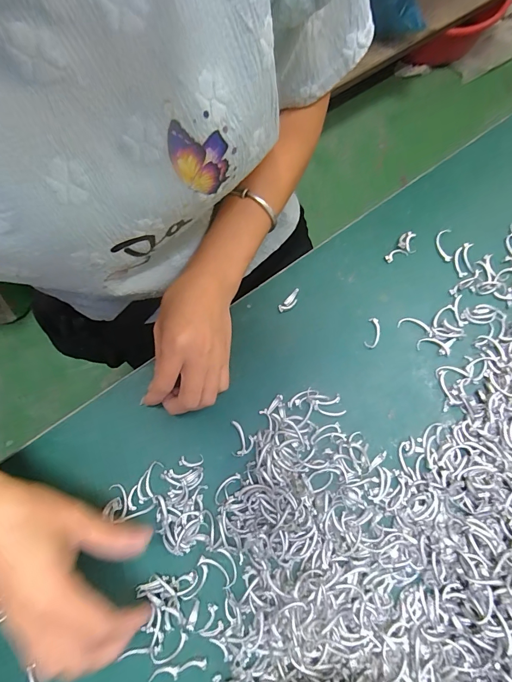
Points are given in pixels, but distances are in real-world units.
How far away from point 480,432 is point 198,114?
33.1 centimetres

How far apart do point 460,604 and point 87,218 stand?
1.279ft

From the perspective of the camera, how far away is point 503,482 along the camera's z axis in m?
0.302

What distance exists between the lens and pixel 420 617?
285mm

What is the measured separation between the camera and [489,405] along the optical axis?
32.7 centimetres

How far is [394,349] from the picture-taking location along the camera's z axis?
34.7cm

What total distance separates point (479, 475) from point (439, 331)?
0.131 metres

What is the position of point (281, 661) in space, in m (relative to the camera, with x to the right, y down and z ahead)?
(0.020, 0.246, 0.277)

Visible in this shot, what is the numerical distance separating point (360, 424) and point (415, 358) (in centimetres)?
8.5

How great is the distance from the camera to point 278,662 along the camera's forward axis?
0.276 metres

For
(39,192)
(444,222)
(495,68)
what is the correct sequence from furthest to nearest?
(495,68), (444,222), (39,192)

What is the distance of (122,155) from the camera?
21.0 cm

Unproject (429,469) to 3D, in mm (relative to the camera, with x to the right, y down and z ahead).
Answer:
(150, 112, 314)

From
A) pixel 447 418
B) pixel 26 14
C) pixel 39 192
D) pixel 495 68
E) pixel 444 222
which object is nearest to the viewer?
pixel 26 14

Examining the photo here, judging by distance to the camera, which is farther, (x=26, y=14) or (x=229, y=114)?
(x=229, y=114)

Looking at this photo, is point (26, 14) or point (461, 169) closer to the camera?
point (26, 14)

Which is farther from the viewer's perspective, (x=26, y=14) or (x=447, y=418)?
(x=447, y=418)

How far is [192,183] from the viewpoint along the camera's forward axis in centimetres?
23.6

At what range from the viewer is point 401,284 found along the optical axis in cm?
36.1

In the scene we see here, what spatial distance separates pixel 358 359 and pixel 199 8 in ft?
0.899

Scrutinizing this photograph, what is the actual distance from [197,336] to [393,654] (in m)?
0.284

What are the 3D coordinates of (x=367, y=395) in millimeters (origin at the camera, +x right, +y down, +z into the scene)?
(103, 51, 335)

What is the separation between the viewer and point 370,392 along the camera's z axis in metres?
0.336
